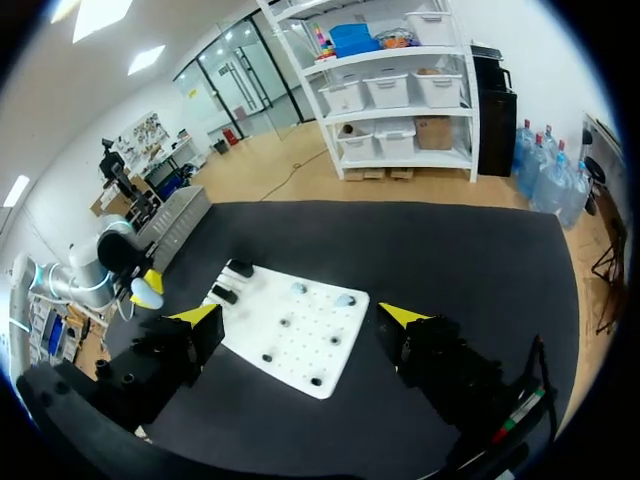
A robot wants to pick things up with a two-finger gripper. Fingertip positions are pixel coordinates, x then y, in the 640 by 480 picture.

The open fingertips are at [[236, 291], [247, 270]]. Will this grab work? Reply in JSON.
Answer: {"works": false, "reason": "finger_hits_object"}

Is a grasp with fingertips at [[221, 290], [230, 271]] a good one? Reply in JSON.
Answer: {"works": false, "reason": "blocked"}

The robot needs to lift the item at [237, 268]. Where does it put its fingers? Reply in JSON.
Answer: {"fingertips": [[234, 287], [250, 256]]}

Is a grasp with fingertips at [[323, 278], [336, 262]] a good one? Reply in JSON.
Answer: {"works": false, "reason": "misses"}

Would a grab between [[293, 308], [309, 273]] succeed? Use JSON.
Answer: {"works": true}

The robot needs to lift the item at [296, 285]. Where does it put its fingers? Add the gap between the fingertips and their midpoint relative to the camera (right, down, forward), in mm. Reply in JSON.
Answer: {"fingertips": [[294, 299], [307, 281]], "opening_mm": 34, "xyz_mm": [-9, 87, 314]}

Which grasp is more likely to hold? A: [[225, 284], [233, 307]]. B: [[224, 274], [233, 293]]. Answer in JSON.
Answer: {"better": "A", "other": "finger_hits_object"}

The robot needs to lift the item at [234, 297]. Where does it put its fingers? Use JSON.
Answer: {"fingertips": [[221, 305], [233, 286]]}

